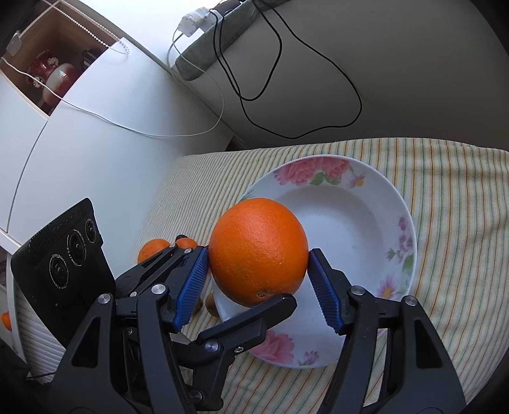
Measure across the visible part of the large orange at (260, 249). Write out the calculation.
Physical size ≈ 5.6 cm
Edge pixels: (210, 265), (305, 235)
Size in pixels = √((305 − 210)² + (265 − 235)²) = 100 px
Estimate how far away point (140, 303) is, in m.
0.060
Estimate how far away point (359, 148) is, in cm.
17.9
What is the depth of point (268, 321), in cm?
8.5
